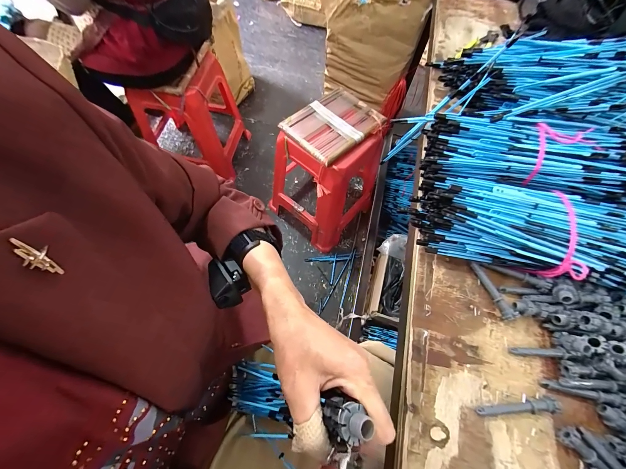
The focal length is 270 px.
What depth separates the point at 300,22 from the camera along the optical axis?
2.288 metres

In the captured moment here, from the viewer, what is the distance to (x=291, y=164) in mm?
1224

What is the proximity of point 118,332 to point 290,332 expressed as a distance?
0.118 m

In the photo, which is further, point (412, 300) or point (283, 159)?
point (283, 159)

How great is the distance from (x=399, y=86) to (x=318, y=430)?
1.325 meters

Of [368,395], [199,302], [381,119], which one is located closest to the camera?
[368,395]

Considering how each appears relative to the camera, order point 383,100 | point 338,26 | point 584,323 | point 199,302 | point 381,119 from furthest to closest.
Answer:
point 383,100, point 338,26, point 381,119, point 584,323, point 199,302

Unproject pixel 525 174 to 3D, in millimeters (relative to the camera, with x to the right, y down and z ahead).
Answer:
(326, -92, 411)

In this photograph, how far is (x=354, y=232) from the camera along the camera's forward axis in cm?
137.3

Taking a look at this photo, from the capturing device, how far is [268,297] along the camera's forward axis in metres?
0.245

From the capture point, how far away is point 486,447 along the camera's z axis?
1.037 ft

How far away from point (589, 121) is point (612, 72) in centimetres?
9.1

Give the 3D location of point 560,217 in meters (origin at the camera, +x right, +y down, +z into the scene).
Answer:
(0.337, -0.023, 0.366)

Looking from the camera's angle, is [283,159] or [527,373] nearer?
[527,373]

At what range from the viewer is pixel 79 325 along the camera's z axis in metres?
0.154

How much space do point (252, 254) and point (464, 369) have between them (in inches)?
12.18

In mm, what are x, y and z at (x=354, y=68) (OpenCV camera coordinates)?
(182, -738, 1193)

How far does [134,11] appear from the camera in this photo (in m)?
0.764

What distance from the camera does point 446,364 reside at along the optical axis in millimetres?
350

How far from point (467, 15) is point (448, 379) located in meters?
1.002

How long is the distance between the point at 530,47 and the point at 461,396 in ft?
1.892

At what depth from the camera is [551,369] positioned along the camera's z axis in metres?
0.358

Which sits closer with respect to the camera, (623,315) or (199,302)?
(199,302)
